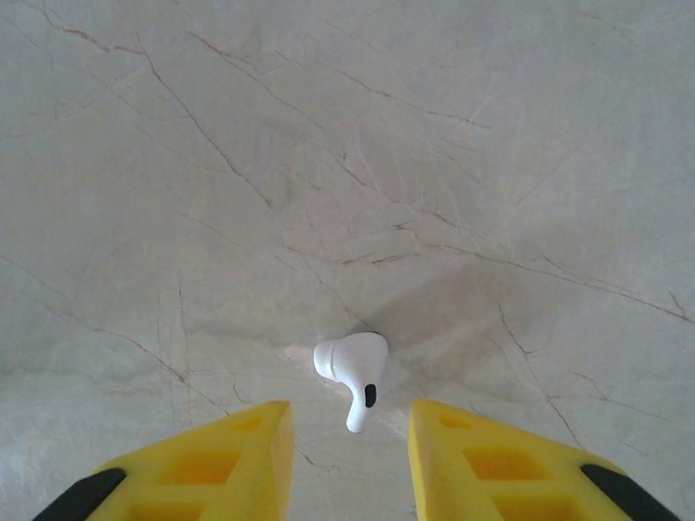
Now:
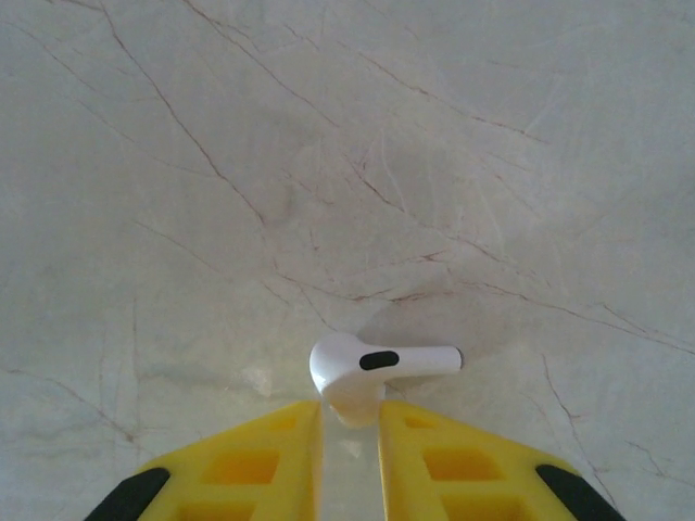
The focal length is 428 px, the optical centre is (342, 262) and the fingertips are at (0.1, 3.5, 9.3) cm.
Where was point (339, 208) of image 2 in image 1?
[327, 192]
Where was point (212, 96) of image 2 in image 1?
[226, 111]
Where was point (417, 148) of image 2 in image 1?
[384, 139]
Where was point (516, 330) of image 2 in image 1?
[474, 282]
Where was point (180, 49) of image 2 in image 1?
[201, 78]
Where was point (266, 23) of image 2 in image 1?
[263, 51]
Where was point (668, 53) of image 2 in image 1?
[583, 46]
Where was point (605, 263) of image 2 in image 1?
[544, 223]
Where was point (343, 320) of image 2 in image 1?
[336, 280]
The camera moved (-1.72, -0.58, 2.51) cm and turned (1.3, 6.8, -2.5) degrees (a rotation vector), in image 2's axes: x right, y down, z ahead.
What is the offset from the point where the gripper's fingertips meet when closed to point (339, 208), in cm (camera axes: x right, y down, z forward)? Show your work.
Match in image 1: (327, 192)
Lens distortion: small
Corrected for the turn = (327, 192) rotated by (-1.3, -6.8, 2.5) degrees = (279, 200)
Disparity in x = 279 - 339 = -60 px
Pixels from centre = 279 - 342 = -63 px
Depth = (focal length * move right - pixels from centre * move ahead) / disparity = (428 * (-1.72) - (-63) * 2.51) / (-60) = (-736.16 - (-158.13)) / (-60) = -578.03 / (-60) = 9.6 cm
Right of the camera = (x - centre x) * depth / focal length = (339 - 342) * 9.6 / 428 = -0.1 cm
Down from the camera = (y - centre y) * depth / focal length = (208 - 262) * 9.6 / 428 = -1.2 cm
Offset = (right, down, depth) - fingertips = (-0.1, -1.2, 9.6) - (0.1, 3.5, 9.3) = (-0.2, -4.7, 0.3) cm
Between the fingers? no
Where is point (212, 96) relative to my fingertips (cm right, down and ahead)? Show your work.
Match in image 1: (226, 111)
Lens distortion: small
Corrected for the turn = (226, 111) rotated by (-1.3, -6.8, 2.5) degrees = (177, 110)
Disparity in x = 177 - 212 = -35 px
Pixels from centre = 177 - 342 = -165 px
Depth = (focal length * move right - pixels from centre * move ahead) / disparity = (428 * (-1.72) - (-165) * 2.51) / (-35) = (-736.16 - (-414.15)) / (-35) = -322.01 / (-35) = 9.2 cm
Right of the camera = (x - centre x) * depth / focal length = (212 - 342) * 9.2 / 428 = -2.8 cm
Down from the camera = (y - centre y) * depth / focal length = (96 - 262) * 9.2 / 428 = -3.6 cm
Offset = (right, down, depth) - fingertips = (-2.8, -3.6, 9.2) - (0.1, 3.5, 9.3) = (-2.9, -7.1, -0.1) cm
Between the fingers? no
